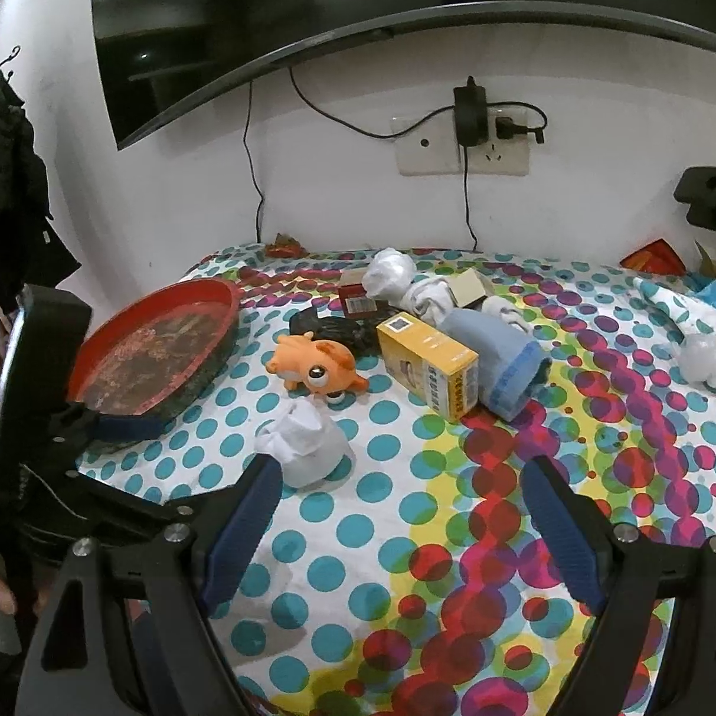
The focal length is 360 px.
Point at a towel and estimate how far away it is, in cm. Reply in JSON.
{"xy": [306, 442], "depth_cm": 22.0}
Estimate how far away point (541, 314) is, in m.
0.357
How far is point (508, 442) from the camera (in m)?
0.248
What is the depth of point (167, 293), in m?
0.498
